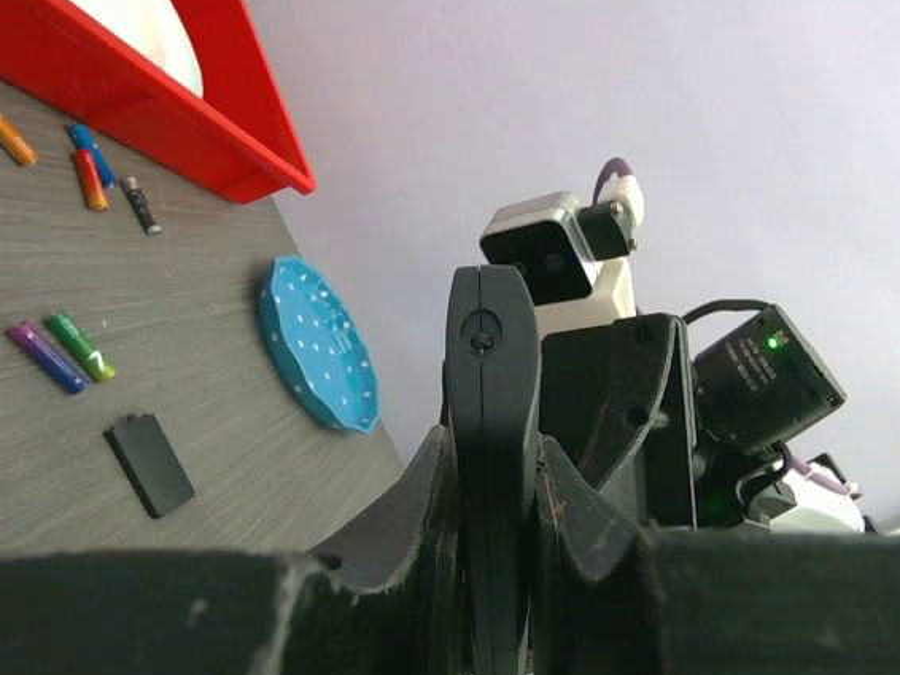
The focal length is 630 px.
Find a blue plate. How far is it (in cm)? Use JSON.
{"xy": [325, 366], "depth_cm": 64.6}
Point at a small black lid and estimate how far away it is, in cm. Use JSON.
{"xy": [151, 465], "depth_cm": 35.4}
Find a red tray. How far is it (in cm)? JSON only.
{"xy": [209, 144], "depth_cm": 49.3}
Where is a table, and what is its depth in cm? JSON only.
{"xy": [190, 317], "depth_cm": 46.1}
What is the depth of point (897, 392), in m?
0.787
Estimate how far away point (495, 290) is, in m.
0.095
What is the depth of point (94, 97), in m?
0.406
